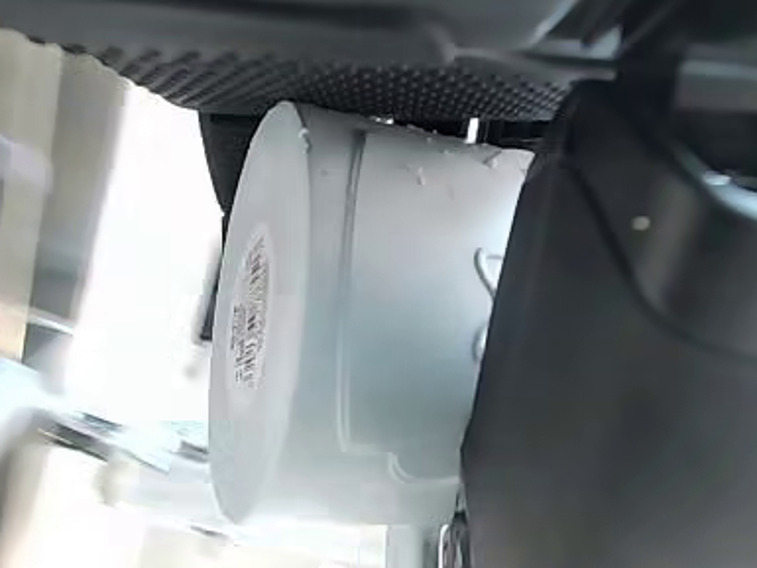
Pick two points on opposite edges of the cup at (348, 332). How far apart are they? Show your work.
True size ≈ 5.1 cm
Endpoints: (306, 520), (394, 127)
Size in the image = sqrt((394 - 306)^2 + (520 - 127)^2) = 403 px
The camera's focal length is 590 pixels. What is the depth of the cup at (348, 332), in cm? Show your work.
Depth = focal length * true size / size in the image = 590 * 5.1 / 403 = 7.5 cm
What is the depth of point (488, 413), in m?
0.07
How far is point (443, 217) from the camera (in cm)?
7.3
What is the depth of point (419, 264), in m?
0.07
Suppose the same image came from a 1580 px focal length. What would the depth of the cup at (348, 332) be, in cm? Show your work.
Depth = focal length * true size / size in the image = 1580 * 5.1 / 403 = 20.0 cm
